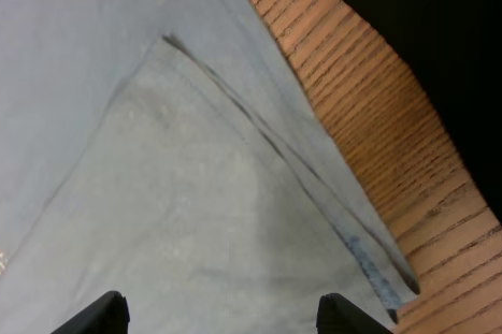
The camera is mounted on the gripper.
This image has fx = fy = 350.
Prompt: How far away from the viewer does the black cover at (481, 41) sit?
Response: 13.2 centimetres

Prompt: Sideways adjustment for the black cover at (481, 41)?
Response: 9.9 centimetres right

Prompt: Robot, how far up or down in your own frame do you need to shift to line up with the black cover at (481, 41)?
Response: 6.6 centimetres up

